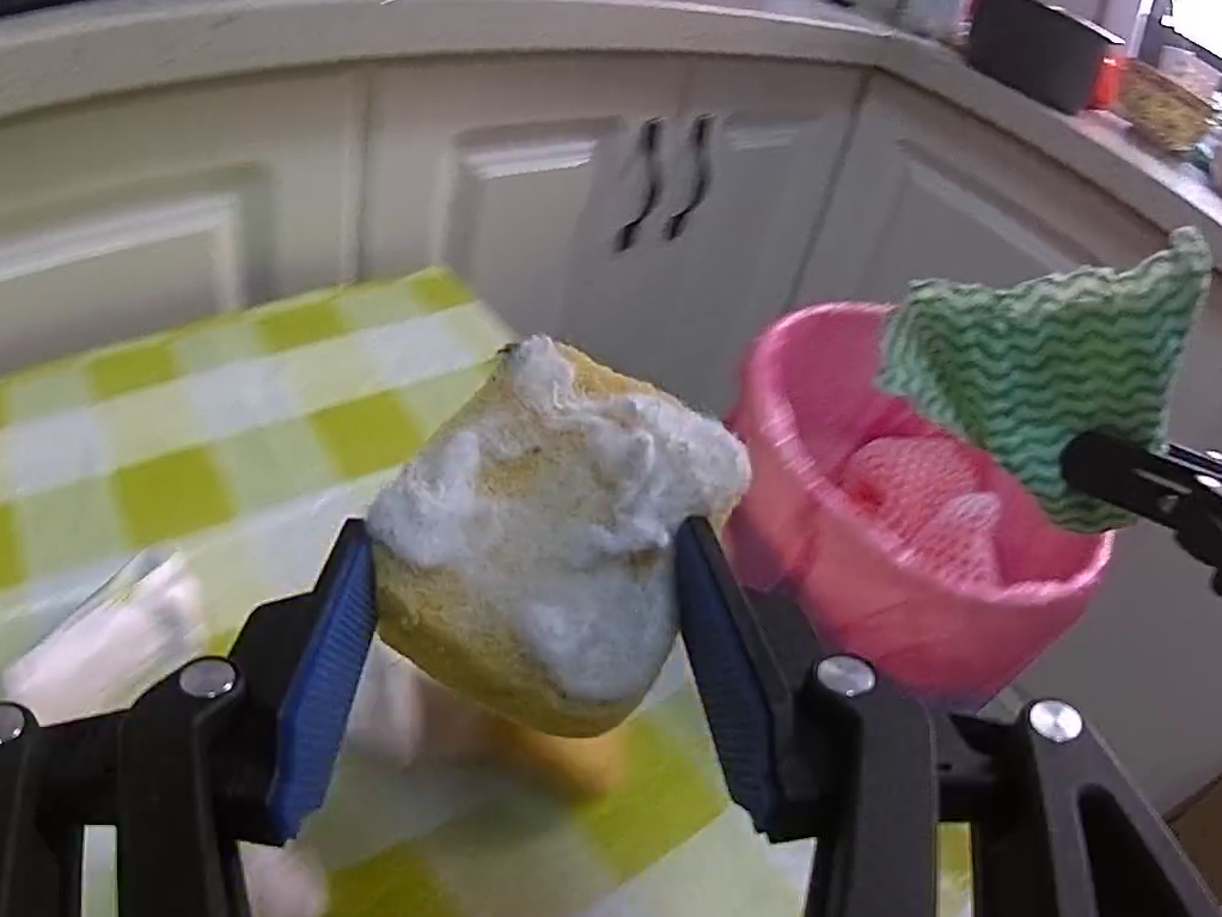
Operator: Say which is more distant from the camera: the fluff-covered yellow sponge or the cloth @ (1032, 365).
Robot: It's the cloth.
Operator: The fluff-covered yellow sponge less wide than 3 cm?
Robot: No.
